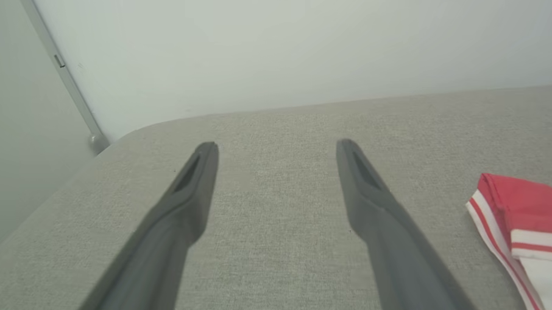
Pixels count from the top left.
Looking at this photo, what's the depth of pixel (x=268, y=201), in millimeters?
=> 300
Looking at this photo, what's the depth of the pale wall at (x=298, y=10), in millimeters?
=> 579
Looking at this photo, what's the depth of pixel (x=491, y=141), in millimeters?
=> 306
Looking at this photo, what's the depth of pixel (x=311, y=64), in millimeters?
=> 638
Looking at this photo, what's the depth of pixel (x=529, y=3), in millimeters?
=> 488
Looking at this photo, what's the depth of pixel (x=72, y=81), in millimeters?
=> 786
